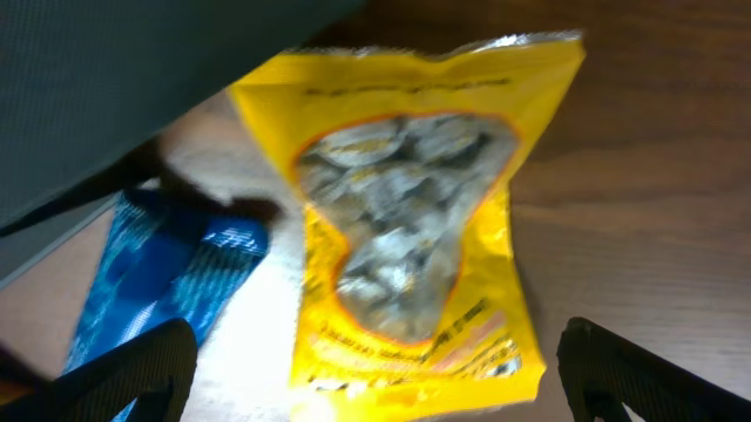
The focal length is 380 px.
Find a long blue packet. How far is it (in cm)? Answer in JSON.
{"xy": [183, 252], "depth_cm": 14.0}
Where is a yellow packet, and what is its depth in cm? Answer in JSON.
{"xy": [397, 133], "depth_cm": 11.7}
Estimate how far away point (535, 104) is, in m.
0.12
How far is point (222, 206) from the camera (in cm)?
15.7
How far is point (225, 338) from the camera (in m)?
0.17
